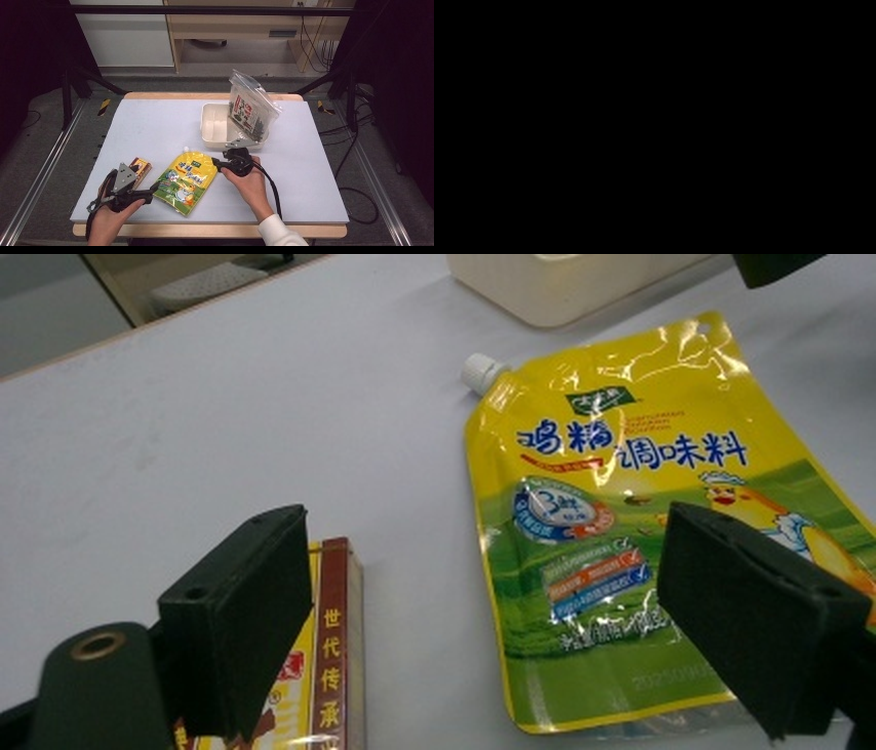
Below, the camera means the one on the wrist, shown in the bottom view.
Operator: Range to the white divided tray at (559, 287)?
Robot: ~26.1cm
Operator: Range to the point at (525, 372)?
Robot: ~24.6cm
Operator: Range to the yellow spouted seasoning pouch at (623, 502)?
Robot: ~18.1cm
